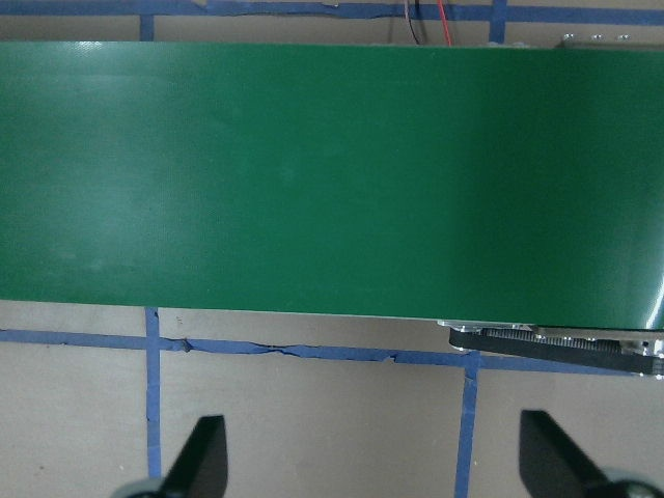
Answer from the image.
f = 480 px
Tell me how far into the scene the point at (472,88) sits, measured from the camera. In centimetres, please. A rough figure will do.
25
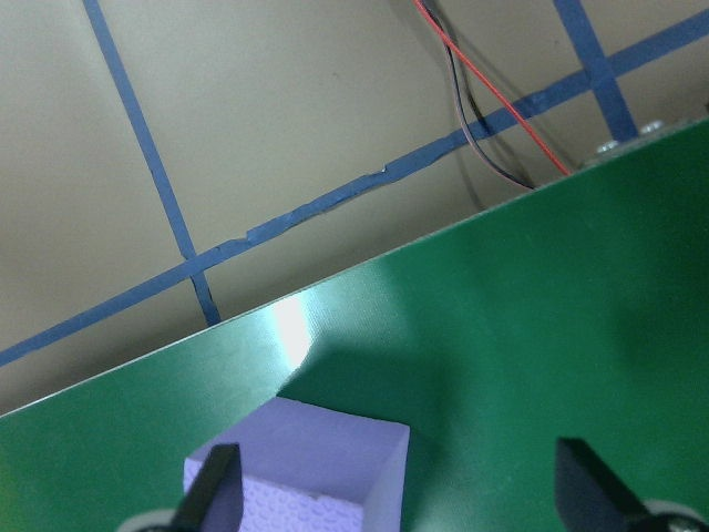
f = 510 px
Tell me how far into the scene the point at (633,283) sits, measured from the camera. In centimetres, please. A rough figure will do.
17
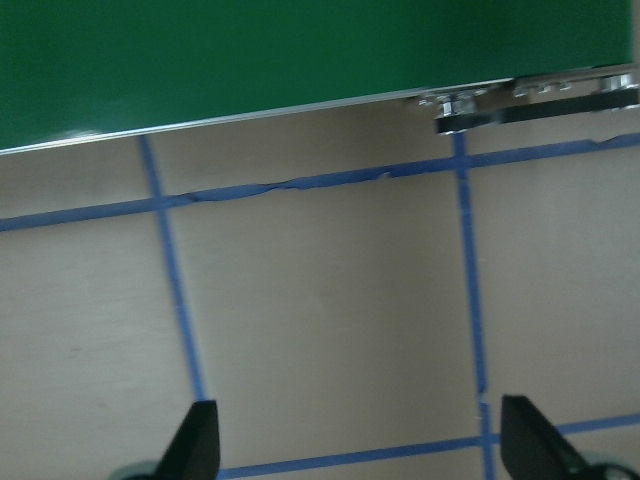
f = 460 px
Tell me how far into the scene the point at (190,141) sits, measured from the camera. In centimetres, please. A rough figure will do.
36
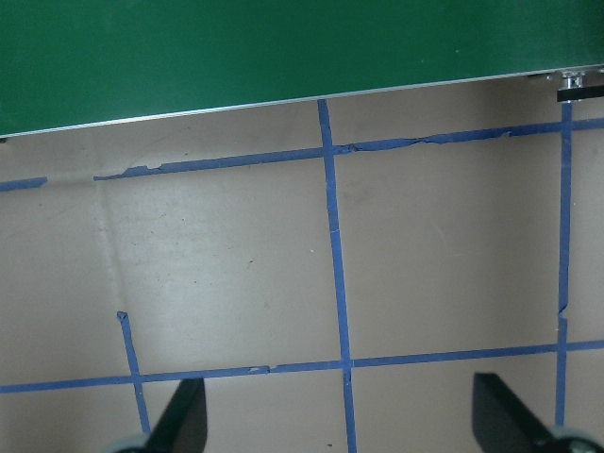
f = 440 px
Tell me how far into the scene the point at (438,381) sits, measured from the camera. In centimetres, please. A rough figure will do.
50
